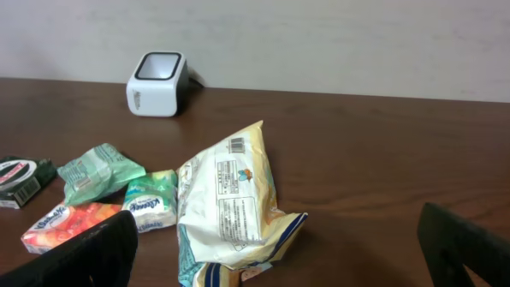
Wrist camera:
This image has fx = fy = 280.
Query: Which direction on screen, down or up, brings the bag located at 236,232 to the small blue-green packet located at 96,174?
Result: up
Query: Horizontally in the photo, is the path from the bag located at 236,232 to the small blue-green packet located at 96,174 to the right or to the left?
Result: left
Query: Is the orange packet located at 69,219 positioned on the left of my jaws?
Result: yes
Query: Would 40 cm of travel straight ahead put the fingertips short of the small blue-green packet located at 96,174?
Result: no
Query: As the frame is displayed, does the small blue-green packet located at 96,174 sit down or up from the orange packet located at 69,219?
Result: up
